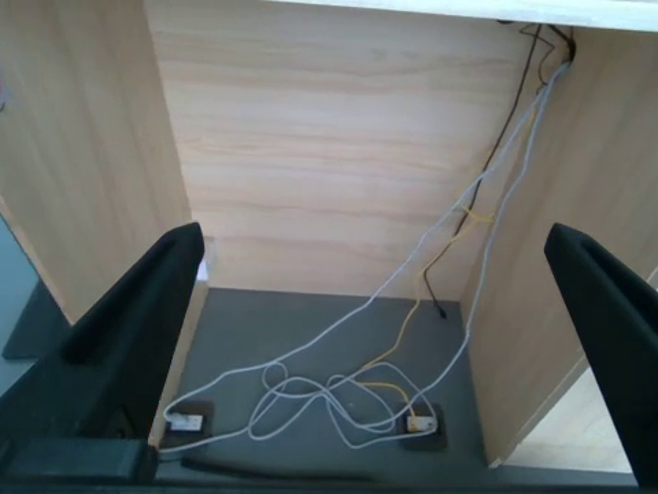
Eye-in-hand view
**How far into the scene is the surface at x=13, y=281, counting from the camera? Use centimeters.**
130.8

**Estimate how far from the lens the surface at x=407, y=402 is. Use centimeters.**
109.1

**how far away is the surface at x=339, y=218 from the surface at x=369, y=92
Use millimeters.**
320

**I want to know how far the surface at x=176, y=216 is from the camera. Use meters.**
1.014

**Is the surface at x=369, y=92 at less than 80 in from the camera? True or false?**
true

